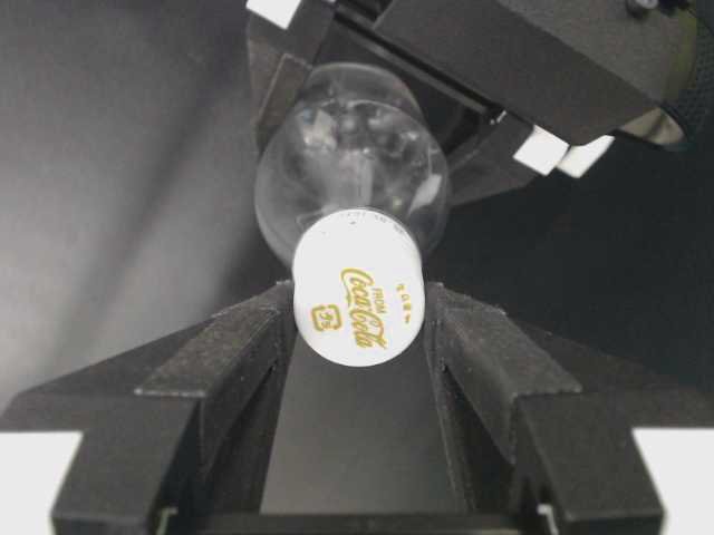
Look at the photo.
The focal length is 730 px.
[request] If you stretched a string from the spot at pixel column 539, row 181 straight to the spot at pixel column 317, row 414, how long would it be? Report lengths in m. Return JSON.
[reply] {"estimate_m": 0.169}
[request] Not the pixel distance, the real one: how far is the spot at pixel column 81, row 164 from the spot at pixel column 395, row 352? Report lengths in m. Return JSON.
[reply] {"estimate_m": 0.236}
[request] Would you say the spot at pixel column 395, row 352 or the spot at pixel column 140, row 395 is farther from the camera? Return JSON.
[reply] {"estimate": "spot at pixel column 395, row 352"}
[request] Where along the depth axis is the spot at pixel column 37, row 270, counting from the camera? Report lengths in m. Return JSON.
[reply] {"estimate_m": 0.364}
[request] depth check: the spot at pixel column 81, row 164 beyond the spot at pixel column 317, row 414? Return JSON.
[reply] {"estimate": false}
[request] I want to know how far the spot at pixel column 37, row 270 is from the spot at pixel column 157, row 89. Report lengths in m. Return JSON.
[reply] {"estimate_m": 0.113}
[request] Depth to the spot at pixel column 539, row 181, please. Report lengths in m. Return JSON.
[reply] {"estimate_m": 0.346}
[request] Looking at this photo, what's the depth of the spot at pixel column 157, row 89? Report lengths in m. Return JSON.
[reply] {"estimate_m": 0.329}
